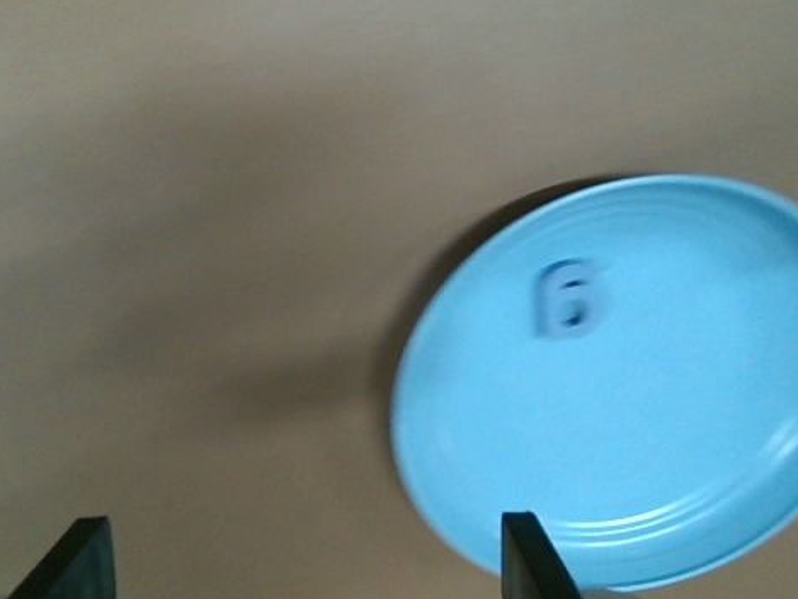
gripper-frame in-plane gripper move to the mid-blue plate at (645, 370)	right: 14.1 centimeters, up: 0.7 centimeters
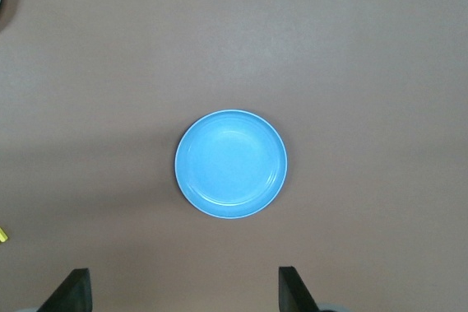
gripper-frame in-plane gripper move to the blue plate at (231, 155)	right: 6.0 centimeters, up: 1.3 centimeters
